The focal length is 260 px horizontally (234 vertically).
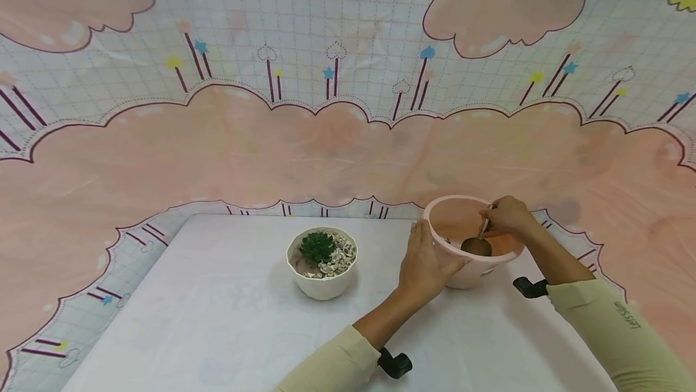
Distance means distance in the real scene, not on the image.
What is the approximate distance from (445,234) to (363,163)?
0.295 m

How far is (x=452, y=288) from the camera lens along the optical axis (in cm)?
56.9

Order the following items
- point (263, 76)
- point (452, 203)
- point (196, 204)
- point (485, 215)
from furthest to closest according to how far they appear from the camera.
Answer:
point (196, 204), point (452, 203), point (485, 215), point (263, 76)

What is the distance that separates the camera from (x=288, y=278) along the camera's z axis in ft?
1.918

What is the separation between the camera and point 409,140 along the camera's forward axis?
0.552m

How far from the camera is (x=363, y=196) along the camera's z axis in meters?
0.679

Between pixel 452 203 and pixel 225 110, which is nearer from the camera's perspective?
pixel 225 110

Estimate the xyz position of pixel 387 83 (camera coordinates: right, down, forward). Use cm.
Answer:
(5.7, -22.0, 45.8)

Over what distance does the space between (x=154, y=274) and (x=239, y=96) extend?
18.39 inches

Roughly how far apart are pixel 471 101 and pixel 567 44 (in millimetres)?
158

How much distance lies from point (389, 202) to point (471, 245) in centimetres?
23.2

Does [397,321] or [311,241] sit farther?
[311,241]

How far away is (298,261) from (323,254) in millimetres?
52

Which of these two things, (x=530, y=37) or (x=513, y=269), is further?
(x=513, y=269)

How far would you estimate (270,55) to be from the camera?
43.3 cm

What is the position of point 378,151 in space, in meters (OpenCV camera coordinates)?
(0.051, -0.109, 0.571)

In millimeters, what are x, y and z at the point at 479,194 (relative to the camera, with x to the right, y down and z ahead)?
(316, -4, 664)

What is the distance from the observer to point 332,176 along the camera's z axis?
2.056ft

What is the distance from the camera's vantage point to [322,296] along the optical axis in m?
0.517

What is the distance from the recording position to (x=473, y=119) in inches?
20.28

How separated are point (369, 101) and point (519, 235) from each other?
0.371 metres

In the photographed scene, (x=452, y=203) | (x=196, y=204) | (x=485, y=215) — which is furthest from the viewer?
(x=196, y=204)

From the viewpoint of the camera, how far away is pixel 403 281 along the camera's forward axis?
0.436m
